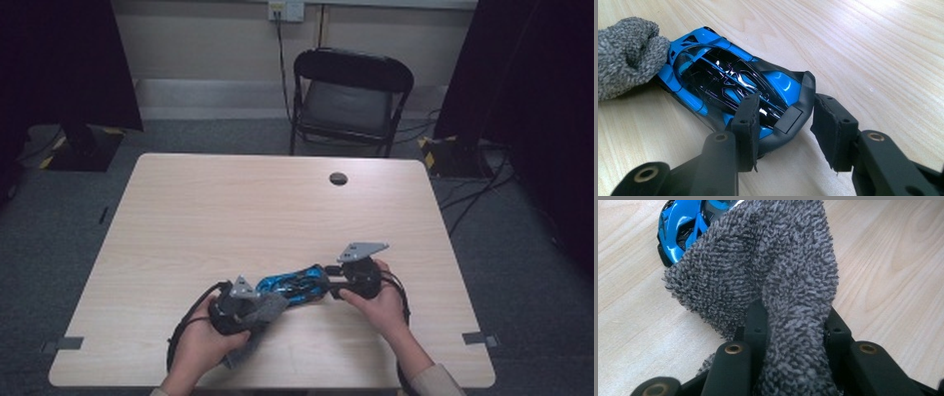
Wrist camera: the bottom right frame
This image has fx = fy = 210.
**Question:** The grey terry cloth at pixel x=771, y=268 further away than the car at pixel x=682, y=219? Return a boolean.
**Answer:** false

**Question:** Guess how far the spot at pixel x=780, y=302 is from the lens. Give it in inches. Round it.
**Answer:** Somewhere near 3 inches.

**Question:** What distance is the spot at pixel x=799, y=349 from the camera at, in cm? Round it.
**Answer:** 7 centimeters.

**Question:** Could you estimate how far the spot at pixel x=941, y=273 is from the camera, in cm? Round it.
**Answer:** 17 centimeters from the camera.

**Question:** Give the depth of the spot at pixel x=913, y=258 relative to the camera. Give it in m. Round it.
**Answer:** It's 0.17 meters away.

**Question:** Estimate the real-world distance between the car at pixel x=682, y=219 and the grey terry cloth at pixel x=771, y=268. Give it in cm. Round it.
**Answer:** Just about 7 centimeters.

